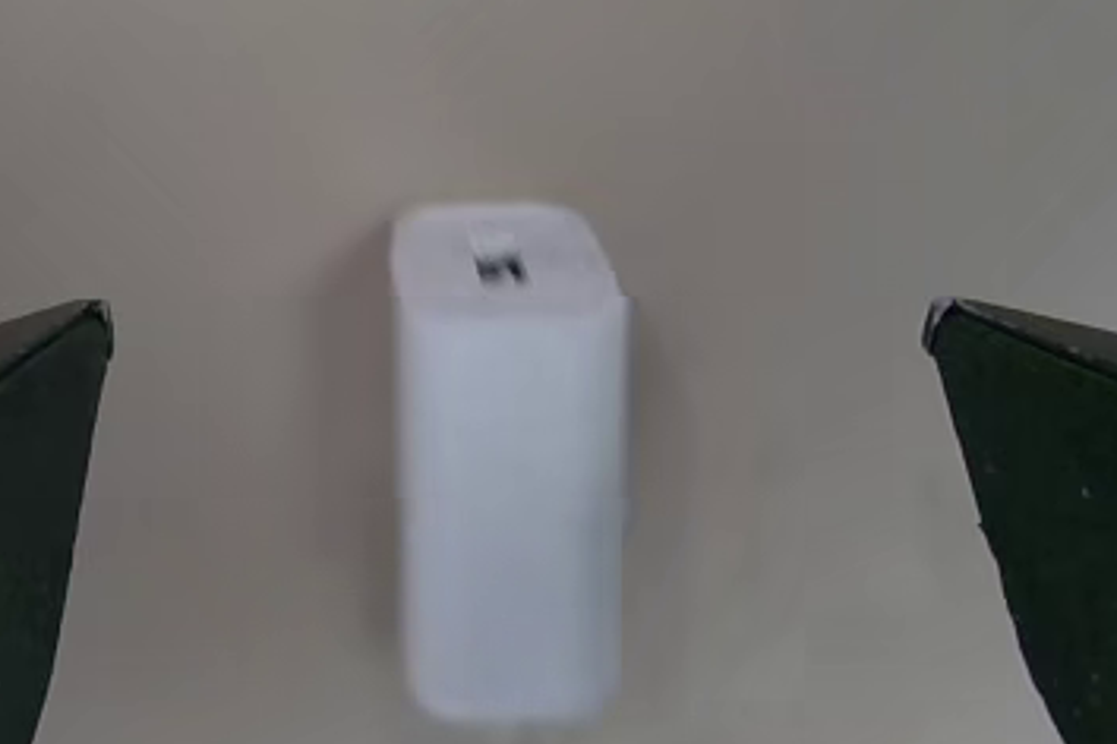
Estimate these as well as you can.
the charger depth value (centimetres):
12.0
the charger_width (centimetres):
2.3
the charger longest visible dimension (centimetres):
5.5
